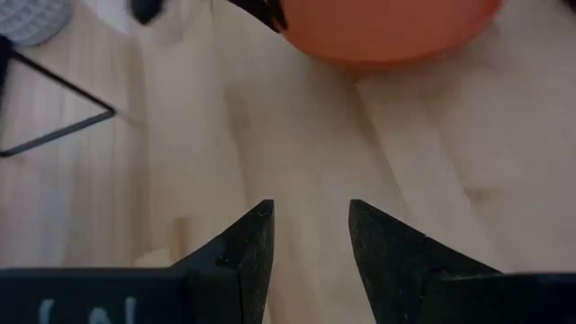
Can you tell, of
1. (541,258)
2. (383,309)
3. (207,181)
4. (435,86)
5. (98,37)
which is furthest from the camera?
(98,37)

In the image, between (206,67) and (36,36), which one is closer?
(206,67)

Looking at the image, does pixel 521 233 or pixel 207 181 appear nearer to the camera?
pixel 521 233

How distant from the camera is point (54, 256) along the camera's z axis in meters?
0.327

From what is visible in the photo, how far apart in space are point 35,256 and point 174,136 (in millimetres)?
212

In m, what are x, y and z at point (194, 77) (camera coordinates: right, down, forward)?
(-0.120, -0.110, 0.365)

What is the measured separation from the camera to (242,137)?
0.314m

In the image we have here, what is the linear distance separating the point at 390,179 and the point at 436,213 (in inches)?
1.82

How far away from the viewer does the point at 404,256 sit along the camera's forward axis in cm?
6.7

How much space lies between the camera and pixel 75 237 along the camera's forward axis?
32.8 centimetres

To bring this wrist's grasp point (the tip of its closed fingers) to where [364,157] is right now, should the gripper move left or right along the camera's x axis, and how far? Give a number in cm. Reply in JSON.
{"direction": "right", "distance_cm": 5.8}

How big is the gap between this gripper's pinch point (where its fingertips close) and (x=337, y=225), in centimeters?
15.3

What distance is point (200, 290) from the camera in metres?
0.038

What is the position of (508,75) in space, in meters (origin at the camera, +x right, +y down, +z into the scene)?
(0.196, -0.081, 0.260)

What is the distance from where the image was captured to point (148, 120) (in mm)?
365

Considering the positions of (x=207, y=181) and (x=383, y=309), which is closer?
(x=383, y=309)

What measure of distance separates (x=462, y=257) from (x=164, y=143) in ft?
1.106

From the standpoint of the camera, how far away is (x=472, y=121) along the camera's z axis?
0.253 metres

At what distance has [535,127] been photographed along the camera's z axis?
24.0 cm

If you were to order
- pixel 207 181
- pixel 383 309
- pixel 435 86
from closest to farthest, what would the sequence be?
pixel 383 309
pixel 435 86
pixel 207 181

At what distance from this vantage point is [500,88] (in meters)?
0.257

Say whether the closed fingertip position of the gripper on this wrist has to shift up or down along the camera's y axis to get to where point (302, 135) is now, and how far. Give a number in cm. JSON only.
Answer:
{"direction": "up", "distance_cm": 4.9}

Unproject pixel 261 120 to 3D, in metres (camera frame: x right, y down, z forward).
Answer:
(-0.031, -0.048, 0.314)

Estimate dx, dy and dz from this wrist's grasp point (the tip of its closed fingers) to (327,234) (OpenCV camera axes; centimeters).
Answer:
(2.2, 4.2, 14.6)

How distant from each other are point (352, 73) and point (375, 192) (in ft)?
0.419

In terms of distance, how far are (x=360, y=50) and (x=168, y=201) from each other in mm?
242

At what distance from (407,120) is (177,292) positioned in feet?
0.889
